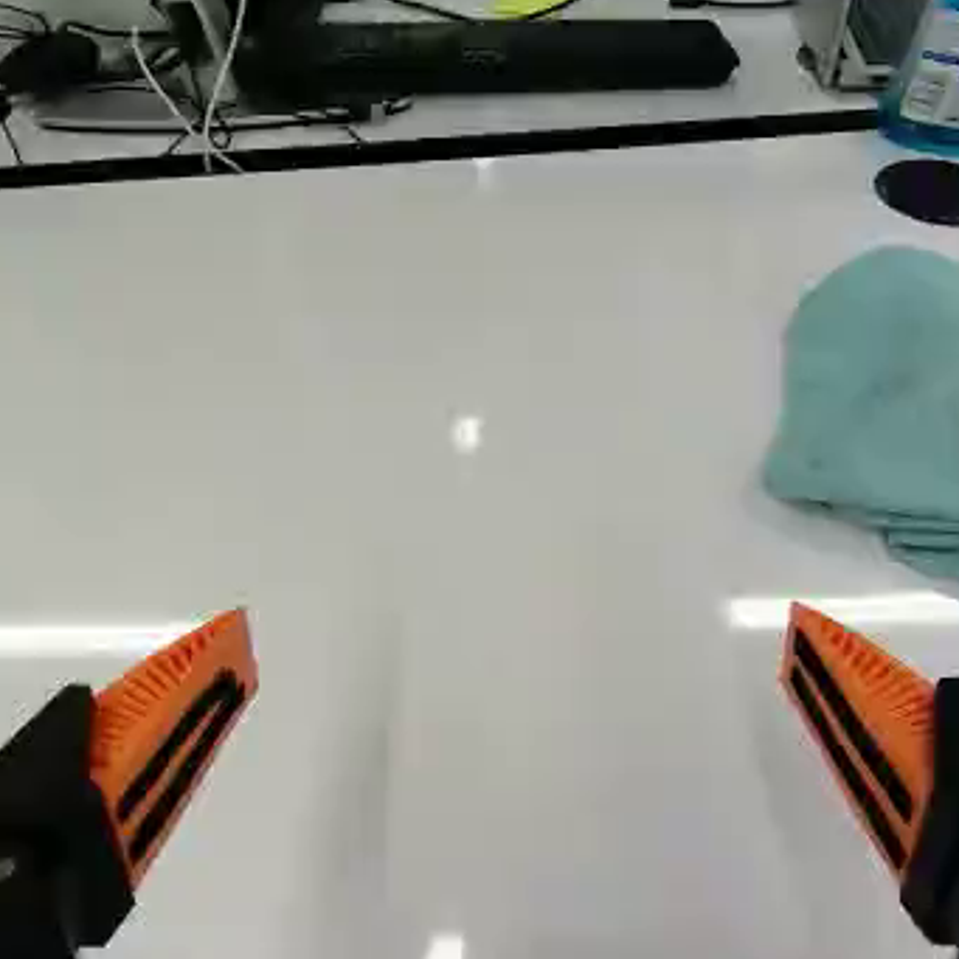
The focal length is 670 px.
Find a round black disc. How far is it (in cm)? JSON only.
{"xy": [923, 187], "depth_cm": 49.8}
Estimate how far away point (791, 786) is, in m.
0.253
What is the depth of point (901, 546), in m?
0.311
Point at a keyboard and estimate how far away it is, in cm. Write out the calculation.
Position in the image: (330, 60)
Opposite edges: (237, 65), (738, 58)
Span in pixels = √((738 − 237)² + (65 − 58)²) = 501 px
True span ≈ 43.8 cm
Depth = focal length × true span ÷ span in pixels = 670 × 43.8 ÷ 501 = 58.6 cm
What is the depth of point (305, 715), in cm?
27.7
